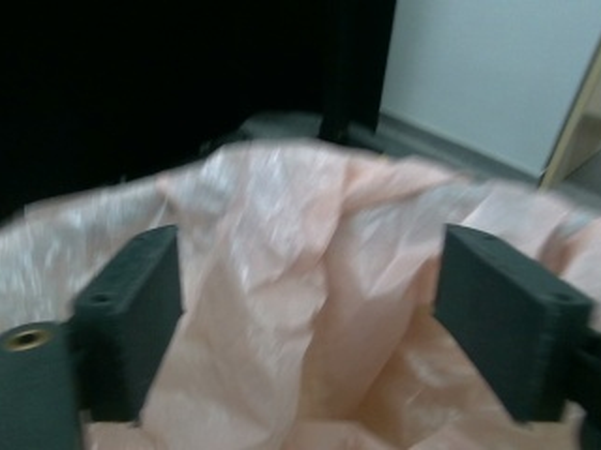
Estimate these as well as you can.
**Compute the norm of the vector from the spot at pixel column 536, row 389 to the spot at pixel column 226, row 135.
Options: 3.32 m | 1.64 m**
1.64 m

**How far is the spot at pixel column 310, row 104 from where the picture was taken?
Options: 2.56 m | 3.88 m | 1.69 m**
1.69 m

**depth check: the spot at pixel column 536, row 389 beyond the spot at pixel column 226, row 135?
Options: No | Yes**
No

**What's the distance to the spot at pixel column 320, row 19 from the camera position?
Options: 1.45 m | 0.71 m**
1.45 m

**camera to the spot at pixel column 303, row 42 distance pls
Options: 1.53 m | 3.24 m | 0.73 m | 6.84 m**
1.53 m

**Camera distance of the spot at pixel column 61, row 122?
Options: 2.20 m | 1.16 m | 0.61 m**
1.16 m

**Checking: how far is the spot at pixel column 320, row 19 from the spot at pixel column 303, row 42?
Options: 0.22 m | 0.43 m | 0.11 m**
0.11 m

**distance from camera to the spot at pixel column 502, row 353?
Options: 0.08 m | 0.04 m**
0.08 m

